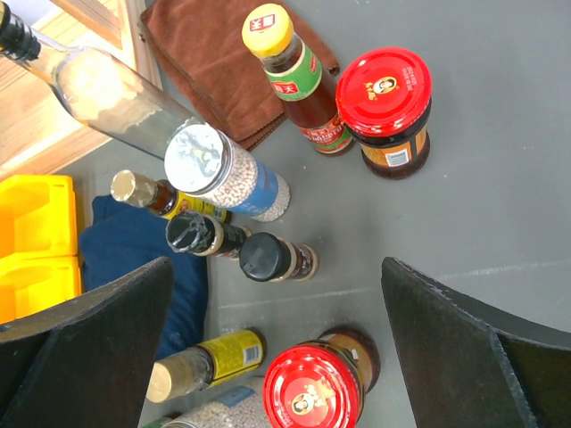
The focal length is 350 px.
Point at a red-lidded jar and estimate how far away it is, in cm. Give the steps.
Location: (385, 86)
Edge pixels: (339, 113), (429, 113)
Span in the image = 429 - 339 = 90 px
Actual span ≈ 6.3 cm
Distance from the camera = focal length * actual span / span in the image = 350 * 6.3 / 90 = 24.5 cm
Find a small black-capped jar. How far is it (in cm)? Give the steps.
Location: (268, 258)
Edge pixels: (278, 238), (278, 280)
Span in the image = 280 - 238 = 42 px
Actual span ≈ 3.7 cm
Distance from the camera = focal length * actual span / span in the image = 350 * 3.7 / 42 = 30.8 cm
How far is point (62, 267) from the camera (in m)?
0.465
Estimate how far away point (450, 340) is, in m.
0.088
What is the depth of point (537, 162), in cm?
31.9
